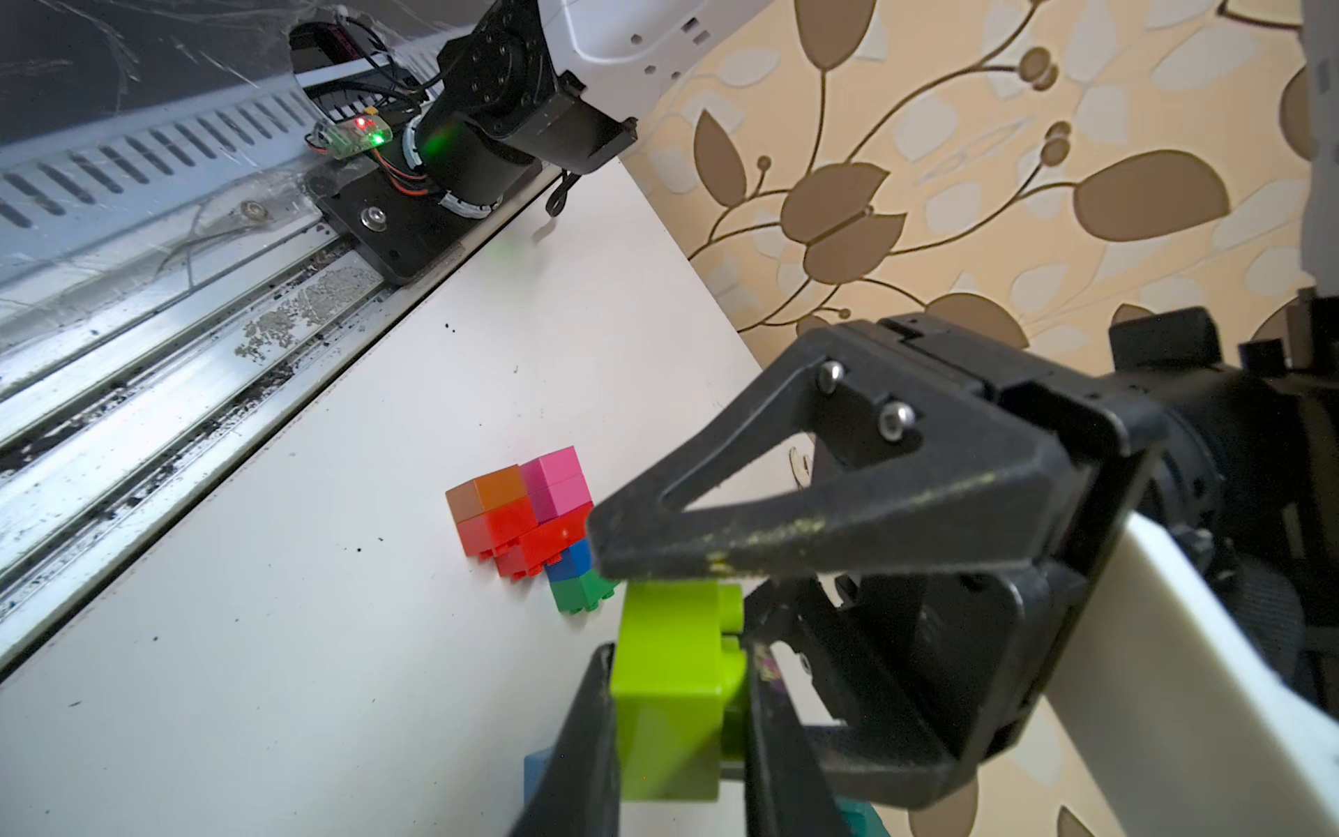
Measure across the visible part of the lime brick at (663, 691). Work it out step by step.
Physical size ≈ 2.3 cm
Edge pixels: (611, 691), (744, 691)
Size in pixels = 744 - 611 = 133 px
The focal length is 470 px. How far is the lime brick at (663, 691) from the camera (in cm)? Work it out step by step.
Depth = focal length × physical size / size in pixels = 470 × 2.3 / 133 = 8.1 cm
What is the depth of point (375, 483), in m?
0.256
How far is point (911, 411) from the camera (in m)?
0.093
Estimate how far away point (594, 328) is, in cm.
44.4
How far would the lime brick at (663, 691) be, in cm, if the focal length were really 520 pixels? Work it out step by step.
Depth = focal length × physical size / size in pixels = 520 × 2.3 / 133 = 9.0 cm
